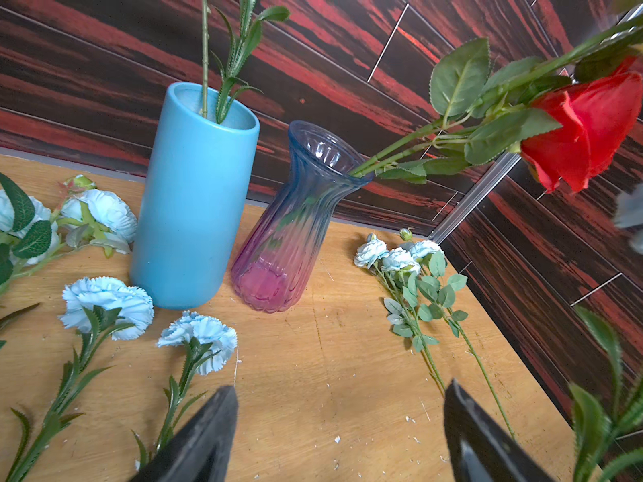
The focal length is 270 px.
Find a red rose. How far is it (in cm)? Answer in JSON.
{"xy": [582, 129], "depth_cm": 15.2}
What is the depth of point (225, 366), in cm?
29.7
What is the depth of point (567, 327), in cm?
61.2
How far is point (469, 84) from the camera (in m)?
0.174
